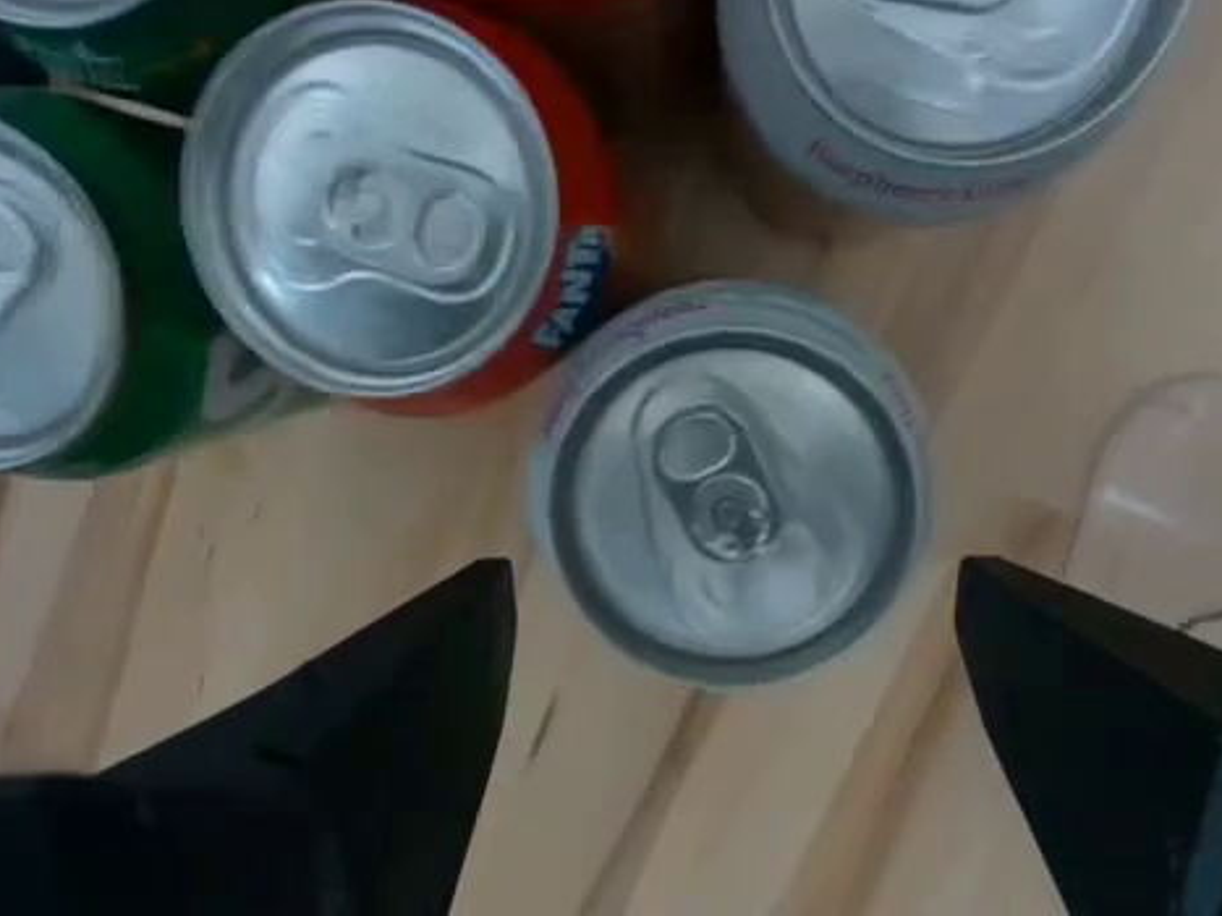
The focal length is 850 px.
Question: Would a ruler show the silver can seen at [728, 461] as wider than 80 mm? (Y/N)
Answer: N

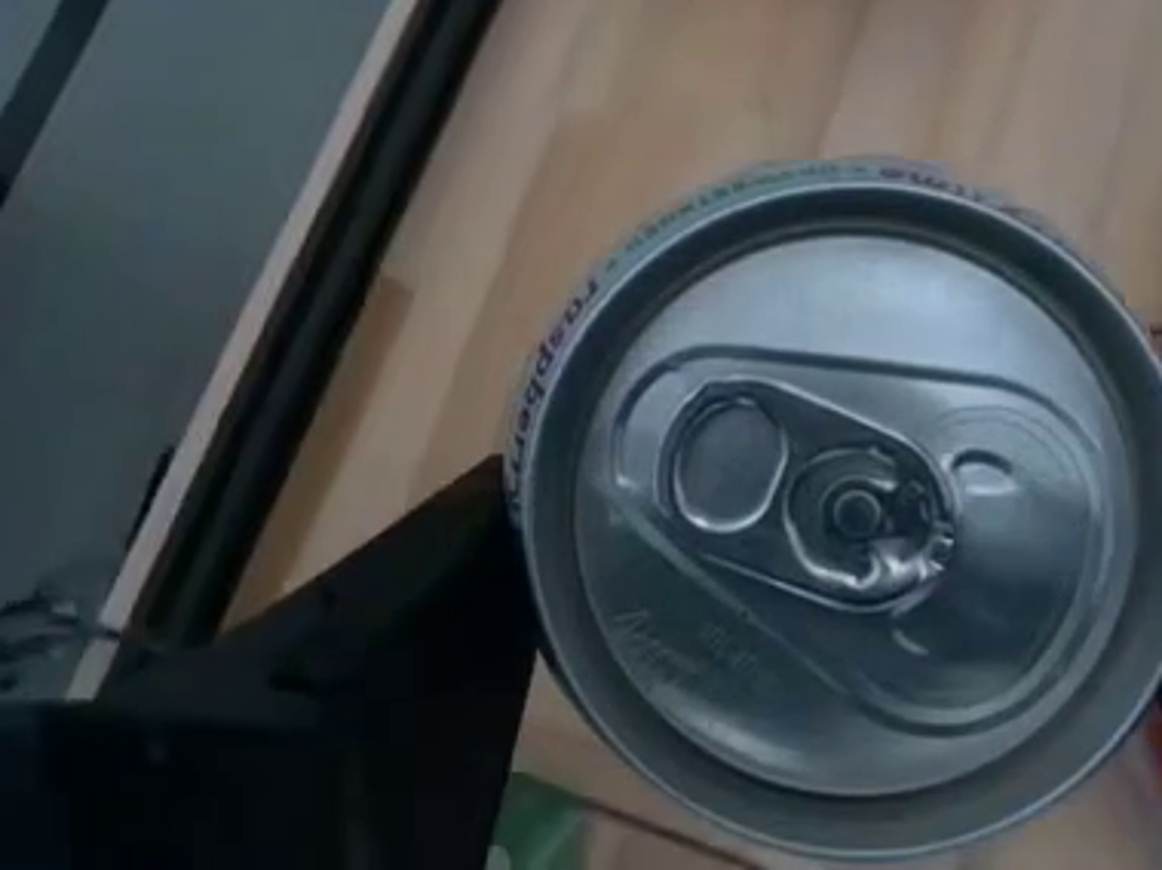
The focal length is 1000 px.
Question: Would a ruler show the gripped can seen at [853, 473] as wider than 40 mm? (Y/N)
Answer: Y

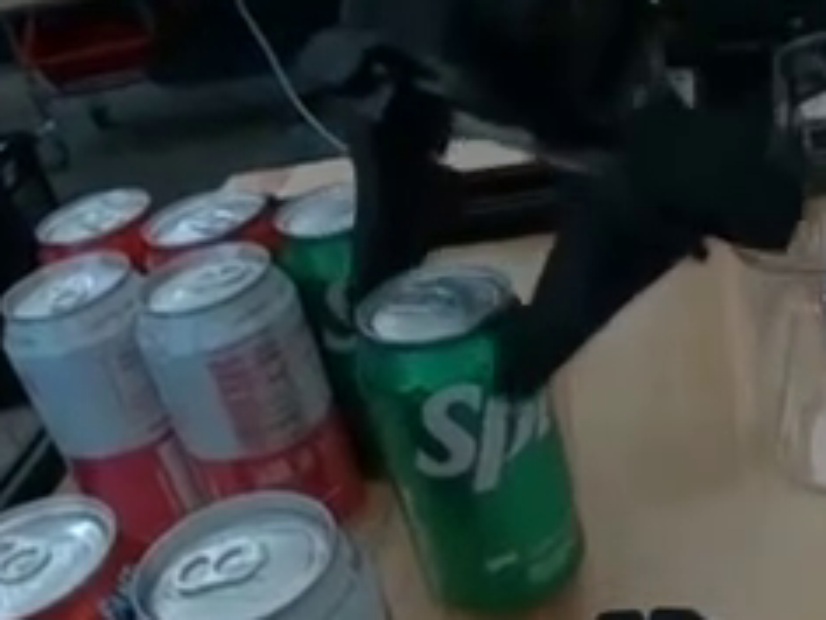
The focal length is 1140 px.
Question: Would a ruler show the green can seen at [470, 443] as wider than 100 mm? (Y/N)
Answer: N

